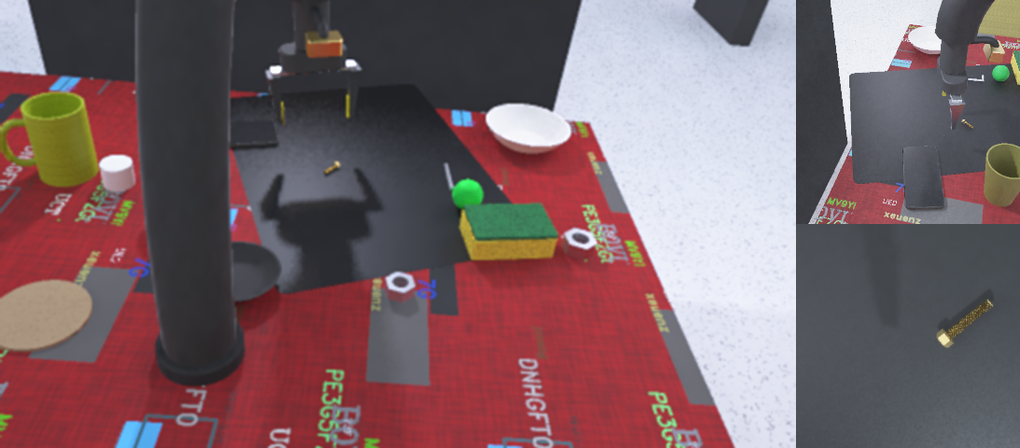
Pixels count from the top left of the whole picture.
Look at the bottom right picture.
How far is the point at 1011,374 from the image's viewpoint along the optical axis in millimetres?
189

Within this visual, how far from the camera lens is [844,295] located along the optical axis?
20.5 centimetres

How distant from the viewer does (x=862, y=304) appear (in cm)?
20.3

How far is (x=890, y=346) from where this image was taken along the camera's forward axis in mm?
202

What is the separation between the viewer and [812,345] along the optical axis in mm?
212

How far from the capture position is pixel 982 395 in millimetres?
194

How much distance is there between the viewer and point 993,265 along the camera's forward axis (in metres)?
0.185

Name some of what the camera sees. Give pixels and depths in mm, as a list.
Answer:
- bolt (962, 325): 187 mm
